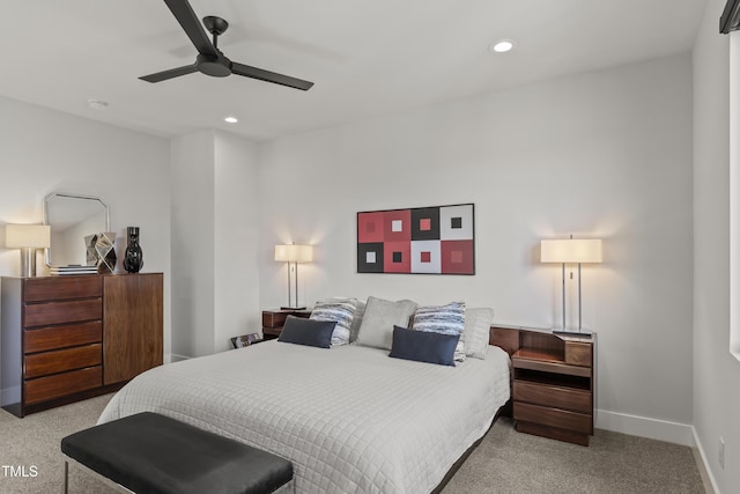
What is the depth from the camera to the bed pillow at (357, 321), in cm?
391.6
